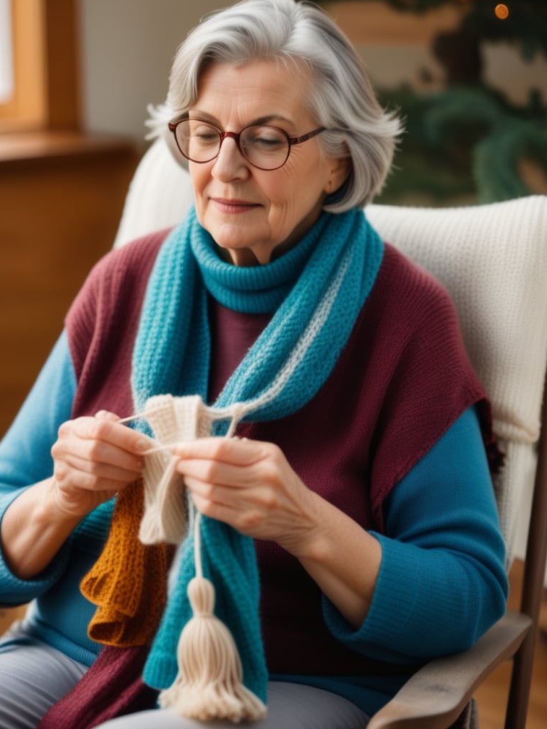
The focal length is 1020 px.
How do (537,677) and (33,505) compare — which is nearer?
(33,505)

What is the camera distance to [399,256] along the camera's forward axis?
1433 mm

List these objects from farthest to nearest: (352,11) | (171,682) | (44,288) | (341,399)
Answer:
(44,288), (352,11), (341,399), (171,682)

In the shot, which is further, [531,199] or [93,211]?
[93,211]

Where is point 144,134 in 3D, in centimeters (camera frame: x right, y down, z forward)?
(-37, -66, 295)

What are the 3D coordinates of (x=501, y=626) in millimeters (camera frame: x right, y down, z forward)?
(293, 337, 1328)

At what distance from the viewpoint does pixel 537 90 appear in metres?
2.16

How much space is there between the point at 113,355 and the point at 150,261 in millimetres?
153

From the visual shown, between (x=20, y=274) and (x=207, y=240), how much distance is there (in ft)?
4.60

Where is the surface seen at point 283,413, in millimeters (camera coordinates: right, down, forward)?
(13, 62, 1299)

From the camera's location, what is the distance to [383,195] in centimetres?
237

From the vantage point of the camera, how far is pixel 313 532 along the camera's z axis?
3.76ft

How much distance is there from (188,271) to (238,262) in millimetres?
76

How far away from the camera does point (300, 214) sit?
136 cm

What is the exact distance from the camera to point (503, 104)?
2.18 metres

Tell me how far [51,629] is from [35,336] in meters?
1.49

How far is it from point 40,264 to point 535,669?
1614 millimetres

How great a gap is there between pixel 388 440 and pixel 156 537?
13.2 inches

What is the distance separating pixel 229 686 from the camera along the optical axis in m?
1.10

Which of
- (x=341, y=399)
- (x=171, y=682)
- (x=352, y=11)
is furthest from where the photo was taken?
(x=352, y=11)

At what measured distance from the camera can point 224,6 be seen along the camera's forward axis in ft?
8.77

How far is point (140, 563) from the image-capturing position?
4.06 feet

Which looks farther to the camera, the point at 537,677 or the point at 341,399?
the point at 537,677
